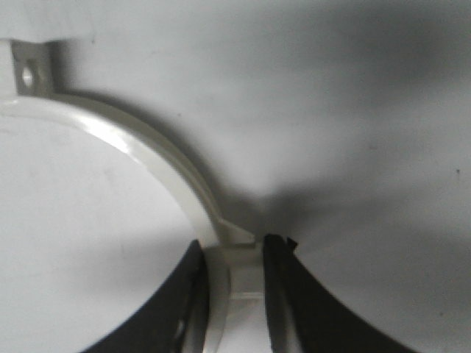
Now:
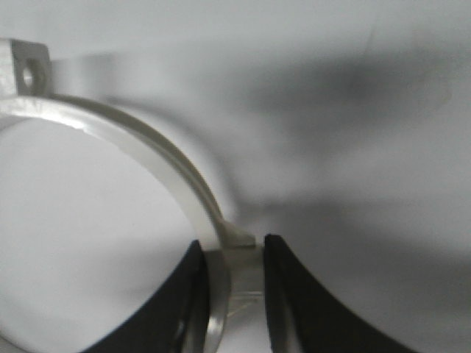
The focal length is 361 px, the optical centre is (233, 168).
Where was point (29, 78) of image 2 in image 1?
moved
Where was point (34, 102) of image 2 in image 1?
moved
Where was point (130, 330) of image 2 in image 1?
on the gripper
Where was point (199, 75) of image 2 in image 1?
out of view
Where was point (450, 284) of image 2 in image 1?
out of view
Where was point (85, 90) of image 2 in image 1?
out of view
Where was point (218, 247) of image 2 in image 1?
moved
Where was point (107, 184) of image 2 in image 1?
out of view
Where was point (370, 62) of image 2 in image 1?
out of view
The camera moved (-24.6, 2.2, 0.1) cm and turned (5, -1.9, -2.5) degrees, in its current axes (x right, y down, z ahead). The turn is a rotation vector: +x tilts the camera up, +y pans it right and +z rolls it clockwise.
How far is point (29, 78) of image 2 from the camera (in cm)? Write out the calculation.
Same point in image 1: it moved, so can't triangulate
Estimated depth ≈ 10.9 cm
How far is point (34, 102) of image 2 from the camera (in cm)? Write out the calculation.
Same point in image 1: it moved, so can't triangulate
Estimated depth ≈ 10.1 cm
